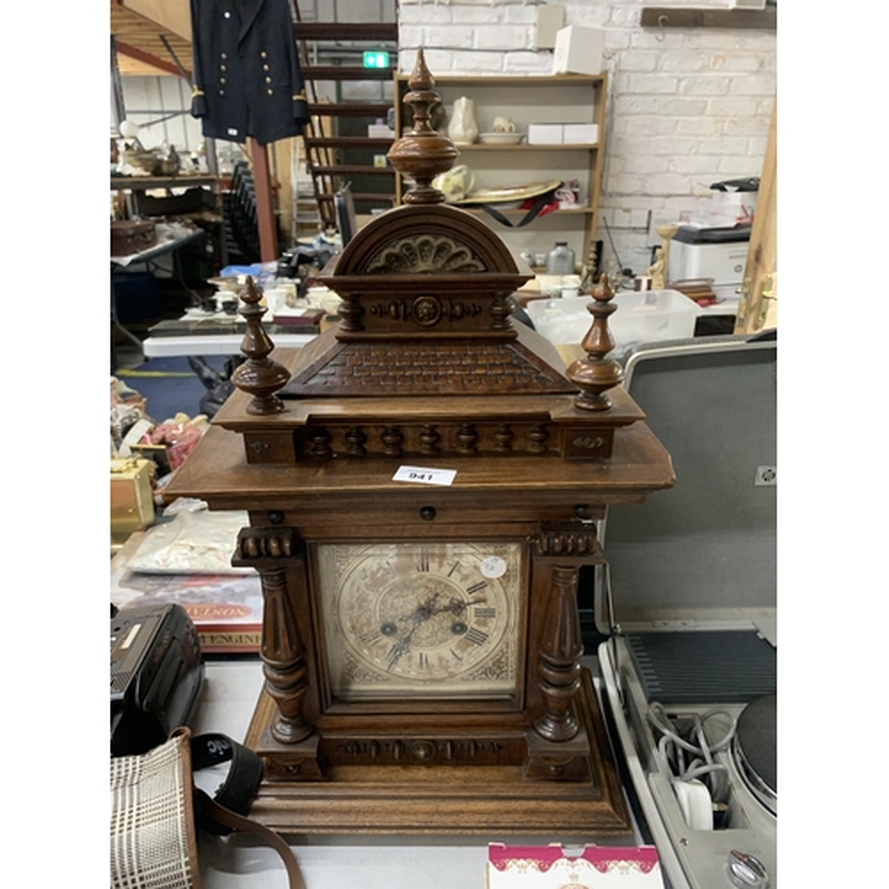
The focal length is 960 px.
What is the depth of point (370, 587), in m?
0.775
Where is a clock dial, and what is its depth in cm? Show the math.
Location: (422, 619)
Edges: (326, 617), (516, 619)
Span in the image = sqrt((516 - 326)**2 + (619 - 617)**2) = 190 px
True span ~ 15.5 cm
Depth = focal length * true span / span in the image = 960 * 15.5 / 190 = 78.3 cm
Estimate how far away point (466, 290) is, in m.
0.721
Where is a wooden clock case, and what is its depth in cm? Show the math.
Location: (502, 491)
Edges: (422, 59), (443, 832)
Span in the image = sqrt((443 - 422)**2 + (832 - 59)**2) = 773 px
True span ~ 59.0 cm
Depth = focal length * true span / span in the image = 960 * 59.0 / 773 = 73.3 cm
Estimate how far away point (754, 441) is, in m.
0.884
